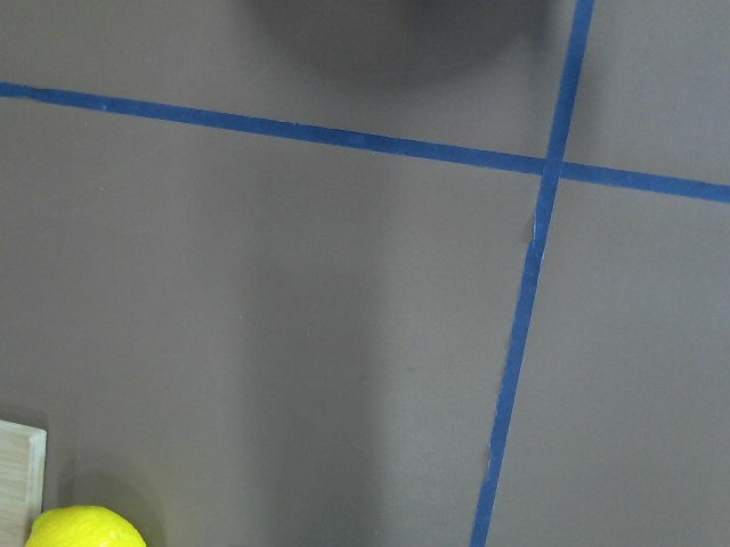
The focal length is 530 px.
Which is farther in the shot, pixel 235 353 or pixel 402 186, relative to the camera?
pixel 235 353

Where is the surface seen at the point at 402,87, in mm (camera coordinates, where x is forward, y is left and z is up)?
(323, -22, 113)

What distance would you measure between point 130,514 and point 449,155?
1.081 feet

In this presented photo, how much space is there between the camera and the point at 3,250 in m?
0.362

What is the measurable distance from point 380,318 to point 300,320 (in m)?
0.052

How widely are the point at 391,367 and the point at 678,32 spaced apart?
26.1cm

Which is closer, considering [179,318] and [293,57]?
[293,57]

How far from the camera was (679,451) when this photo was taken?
32.7 centimetres

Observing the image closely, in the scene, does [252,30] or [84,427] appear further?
[84,427]

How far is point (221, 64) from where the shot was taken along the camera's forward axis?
333mm

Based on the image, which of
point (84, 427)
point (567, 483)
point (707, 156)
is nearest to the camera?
point (707, 156)

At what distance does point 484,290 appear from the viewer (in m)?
0.329

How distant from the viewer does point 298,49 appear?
1.073ft

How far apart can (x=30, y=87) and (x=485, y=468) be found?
391 millimetres

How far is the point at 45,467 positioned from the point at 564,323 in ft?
1.216

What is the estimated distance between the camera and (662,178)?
0.312 meters

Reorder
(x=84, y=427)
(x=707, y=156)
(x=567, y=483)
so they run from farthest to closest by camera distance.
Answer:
(x=84, y=427) > (x=567, y=483) > (x=707, y=156)

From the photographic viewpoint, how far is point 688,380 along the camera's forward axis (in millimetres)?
322

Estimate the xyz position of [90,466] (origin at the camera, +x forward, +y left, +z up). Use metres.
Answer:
(0.371, 0.194, -0.138)

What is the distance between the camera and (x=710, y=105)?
30.5cm

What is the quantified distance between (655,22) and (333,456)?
331 millimetres

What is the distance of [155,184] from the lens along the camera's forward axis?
13.62 inches

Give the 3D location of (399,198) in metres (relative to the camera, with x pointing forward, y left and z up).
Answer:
(0.329, -0.021, 0.046)
